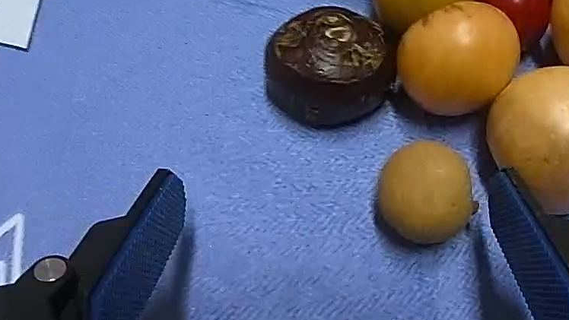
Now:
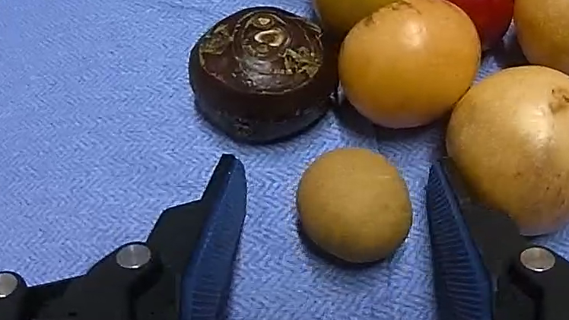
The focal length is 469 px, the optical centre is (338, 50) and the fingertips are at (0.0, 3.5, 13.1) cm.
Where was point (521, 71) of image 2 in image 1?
[554, 70]
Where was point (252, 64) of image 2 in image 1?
[323, 56]
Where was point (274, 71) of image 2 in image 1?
[343, 63]
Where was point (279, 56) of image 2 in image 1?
[347, 50]
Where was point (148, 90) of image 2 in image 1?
[221, 77]
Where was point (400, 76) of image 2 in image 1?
[452, 71]
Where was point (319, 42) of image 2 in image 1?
[381, 39]
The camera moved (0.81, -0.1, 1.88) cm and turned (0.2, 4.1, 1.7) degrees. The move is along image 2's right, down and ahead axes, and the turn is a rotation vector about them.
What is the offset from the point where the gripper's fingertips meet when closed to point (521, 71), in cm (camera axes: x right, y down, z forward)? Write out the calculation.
In image 1: (554, 70)
Lens distortion: too large to triangulate
Estimated depth ≈ 11.5 cm
Right of the camera ≈ 4.7 cm
Down from the camera ≈ 0.5 cm
Offset = (right, down, depth) - fingertips = (4.7, 0.5, 11.5) - (0.0, 3.5, 13.1) = (4.7, -3.0, -1.6) cm
Between the fingers? no
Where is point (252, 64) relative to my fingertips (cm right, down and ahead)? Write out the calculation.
In image 1: (323, 56)
Lens distortion: small
With the camera's turn undone = (323, 56) rotated by (-0.2, -4.1, -1.7) degrees = (289, 59)
Shift in x = 289 - 252 = 37 px
Pixels from centre = 289 - 338 = -49 px
Depth = (focal length · move right - pixels from centre · move ahead) / shift = (469 · 0.81 - (-49) · 1.88) / 37 = (379.89 - (-92.12)) / 37 = 472.01 / 37 = 12.8 cm
Right of the camera = (x - centre x) · depth / focal length = (252 - 338) · 12.8 / 469 = -2.3 cm
Down from the camera = (y - centre y) · depth / focal length = (64 - 50) · 12.8 / 469 = 0.4 cm
Offset = (right, down, depth) - fingertips = (-2.3, 0.4, 12.8) - (0.0, 3.5, 13.1) = (-2.3, -3.1, -0.3) cm
Between the fingers? no
